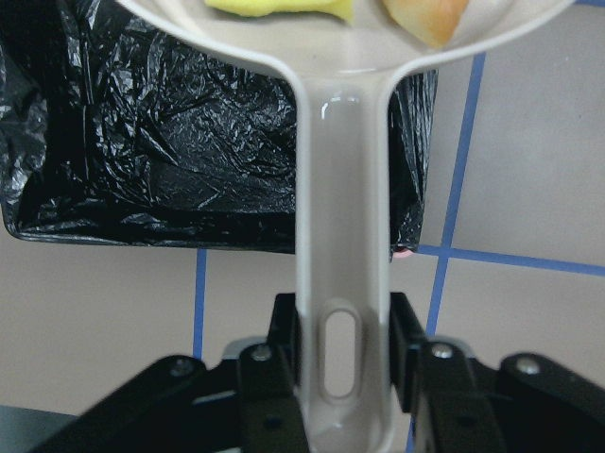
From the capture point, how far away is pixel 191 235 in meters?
0.364

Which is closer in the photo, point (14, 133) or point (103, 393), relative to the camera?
point (14, 133)

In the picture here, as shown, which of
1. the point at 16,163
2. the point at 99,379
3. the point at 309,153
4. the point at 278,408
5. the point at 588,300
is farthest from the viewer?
the point at 99,379

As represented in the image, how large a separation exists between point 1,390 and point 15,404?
0.022 metres

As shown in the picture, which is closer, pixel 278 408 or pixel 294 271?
pixel 278 408

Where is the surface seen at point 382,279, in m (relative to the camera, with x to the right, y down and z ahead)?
(0.025, 0.018, 0.144)

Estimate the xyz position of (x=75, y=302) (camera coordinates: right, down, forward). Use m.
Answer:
(-0.244, 0.081, 0.460)

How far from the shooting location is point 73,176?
0.356m

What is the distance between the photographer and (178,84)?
1.153 ft

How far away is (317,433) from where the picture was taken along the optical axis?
15.2 cm

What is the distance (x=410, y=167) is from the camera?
329 millimetres

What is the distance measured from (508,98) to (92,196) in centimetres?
38.3

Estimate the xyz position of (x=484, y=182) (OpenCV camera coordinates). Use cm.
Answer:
(17.2, -4.1, 42.3)

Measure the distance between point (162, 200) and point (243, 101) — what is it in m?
0.105

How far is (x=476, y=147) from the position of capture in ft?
1.374

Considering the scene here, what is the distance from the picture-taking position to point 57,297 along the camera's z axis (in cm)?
46.1

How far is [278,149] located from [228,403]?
0.275m

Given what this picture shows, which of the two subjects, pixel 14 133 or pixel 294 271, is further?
pixel 294 271

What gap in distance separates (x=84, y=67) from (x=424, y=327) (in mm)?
390

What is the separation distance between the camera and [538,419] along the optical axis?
9.7 cm

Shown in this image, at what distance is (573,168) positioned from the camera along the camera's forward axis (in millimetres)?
416

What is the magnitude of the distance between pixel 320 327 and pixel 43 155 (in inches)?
12.20

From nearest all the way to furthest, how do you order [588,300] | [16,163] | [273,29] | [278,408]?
1. [278,408]
2. [273,29]
3. [16,163]
4. [588,300]
